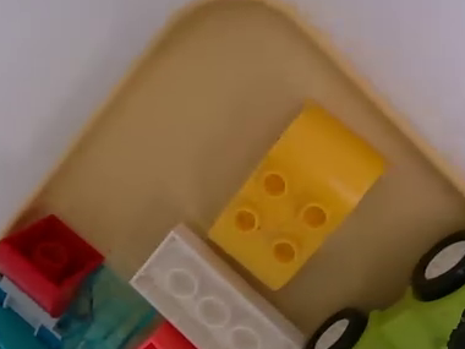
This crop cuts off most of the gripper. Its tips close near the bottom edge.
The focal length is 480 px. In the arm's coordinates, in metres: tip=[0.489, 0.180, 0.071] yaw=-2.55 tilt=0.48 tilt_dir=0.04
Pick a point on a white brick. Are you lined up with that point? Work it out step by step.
White brick: at (217, 307)
Where the gripper would land: (300, 228)
Offset right in the picture ≈ -0.032 m
Offset up in the picture ≈ -0.037 m
Picture right, in the arm's axes = (cos(yaw), sin(yaw)) = (cos(-2.55), sin(-2.55)) = (-0.830, -0.558)
Picture up, in the arm's axes = (-sin(yaw), cos(yaw)) = (0.558, -0.830)
Move = offset right × picture right + offset up × picture up = -0.032 × (-0.830, -0.558) + (-0.037) × (0.558, -0.830) = (0.006, 0.049) m
New position = tip + move = (0.489, 0.180) + (0.006, 0.049) = (0.495, 0.229) m
Length of the move = √(0.006² + 0.049²) = 0.049 m
Lined up (within 0.02 m)? 0.049 ≥ 0.02, so no
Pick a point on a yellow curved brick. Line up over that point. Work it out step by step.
Yellow curved brick: at (299, 195)
Where the gripper would land: (300, 228)
Offset right in the picture ≈ -0.001 m
Offset up in the picture ≈ 0.011 m
Picture right, in the arm's axes = (cos(yaw), sin(yaw)) = (cos(-2.55), sin(-2.55)) = (-0.830, -0.558)
Picture up, in the arm's axes = (-sin(yaw), cos(yaw)) = (0.558, -0.830)
Move = offset right × picture right + offset up × picture up = -0.001 × (-0.830, -0.558) + 0.011 × (0.558, -0.830) = (0.007, -0.009) m
New position = tip + move = (0.489, 0.180) + (0.007, -0.009) = (0.496, 0.171) m
Length of the move = √(0.007² + (-0.009)²) = 0.011 m
Lined up to begin with (within 0.02 m)? 0.011 < 0.02, so yes
